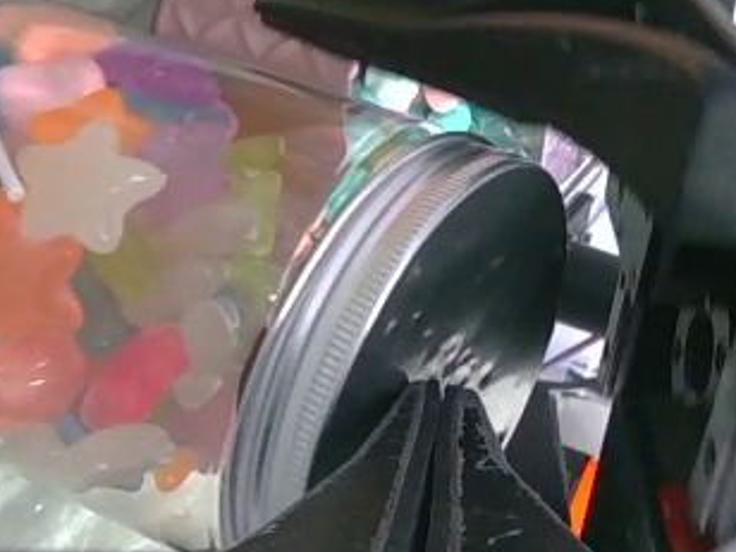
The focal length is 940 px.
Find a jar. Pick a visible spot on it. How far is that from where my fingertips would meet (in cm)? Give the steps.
Where the fingertips would meet: pixel (444, 406), depth: about 14.9 cm
Jar: pixel (154, 266), depth: about 13.5 cm
Ahead = object depth - fingertip depth = 13.5 - 14.9 = -1.4 cm
Right of the fingertips: about -4.1 cm
Down from the fingertips: about -2.2 cm
Total distance = sqrt(ahead^2 + right^2 + down^2) = sqrt((-1.4)^2 + (-4.1)^2 + (-2.2)^2) = 4.9 cm
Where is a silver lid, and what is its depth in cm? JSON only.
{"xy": [428, 278], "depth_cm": 13.7}
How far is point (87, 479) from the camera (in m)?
0.145
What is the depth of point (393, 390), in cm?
14.0
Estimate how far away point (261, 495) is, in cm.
12.8
